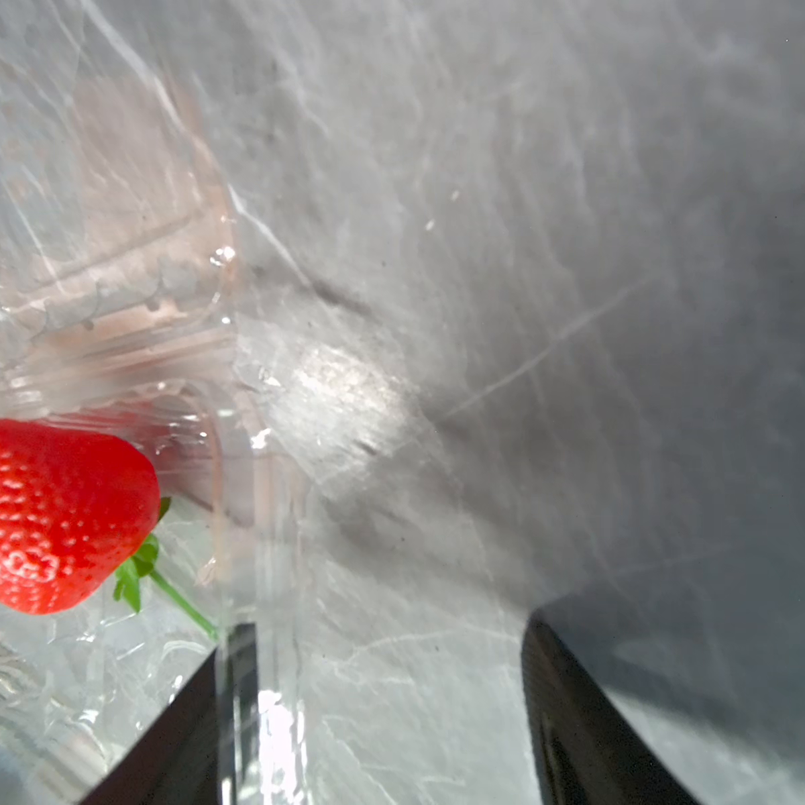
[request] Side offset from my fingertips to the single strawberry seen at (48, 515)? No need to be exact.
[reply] About 75 mm to the left.
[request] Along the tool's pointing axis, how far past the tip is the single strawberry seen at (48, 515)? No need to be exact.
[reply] About 14 mm, forward only.
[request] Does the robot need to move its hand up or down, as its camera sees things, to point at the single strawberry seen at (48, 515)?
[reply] That's a move up.
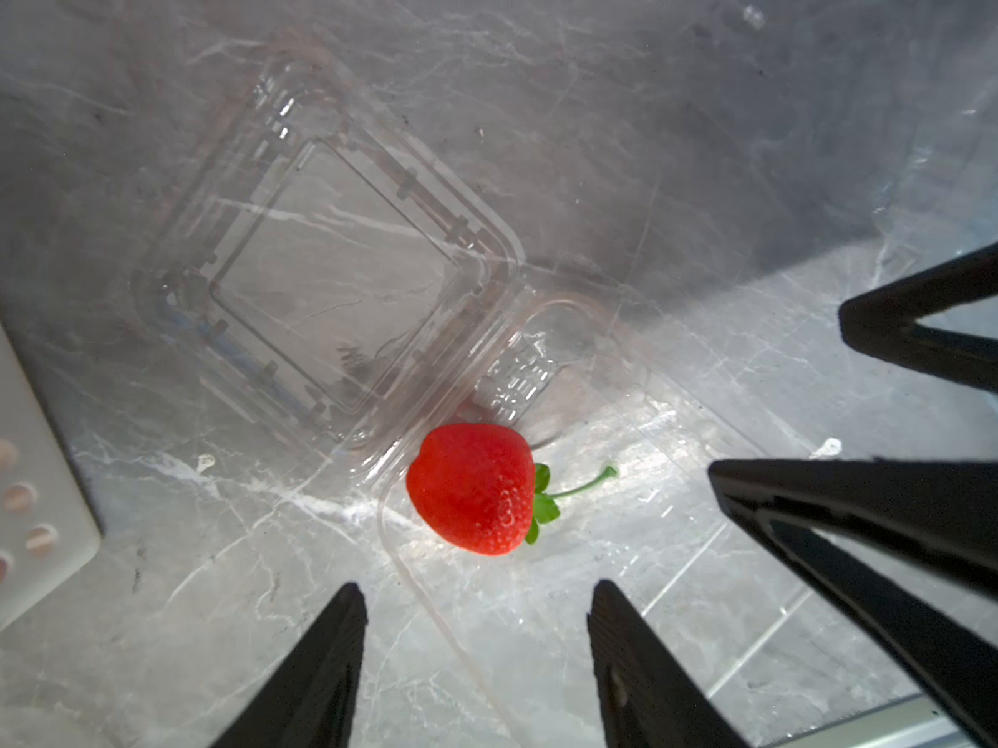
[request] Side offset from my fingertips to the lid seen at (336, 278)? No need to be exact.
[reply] About 53 mm to the left.
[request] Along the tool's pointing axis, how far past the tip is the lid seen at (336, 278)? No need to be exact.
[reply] About 87 mm, forward only.
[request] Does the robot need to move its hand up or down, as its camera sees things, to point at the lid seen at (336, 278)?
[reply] That's a move up.
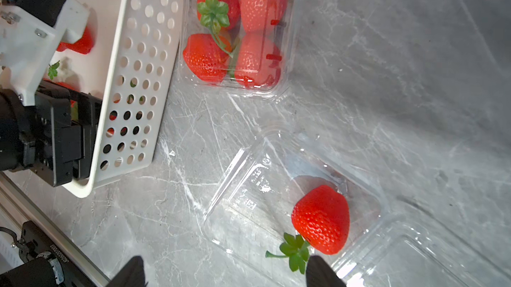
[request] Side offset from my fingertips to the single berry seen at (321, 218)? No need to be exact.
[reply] About 65 mm to the right.
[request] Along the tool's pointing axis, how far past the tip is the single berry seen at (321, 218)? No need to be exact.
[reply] About 61 mm, forward only.
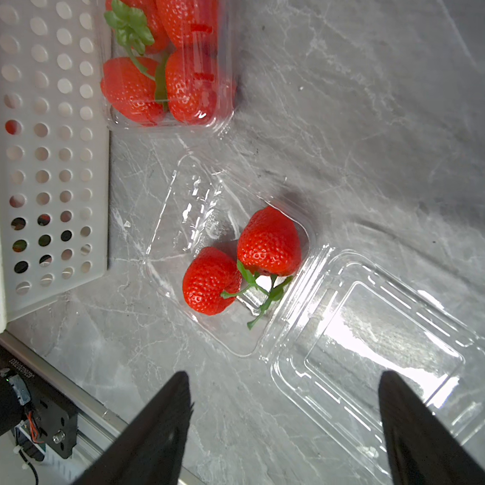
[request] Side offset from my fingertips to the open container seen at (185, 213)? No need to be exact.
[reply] About 79 mm to the left.
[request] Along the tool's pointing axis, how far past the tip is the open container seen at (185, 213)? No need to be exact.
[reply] About 140 mm, forward only.
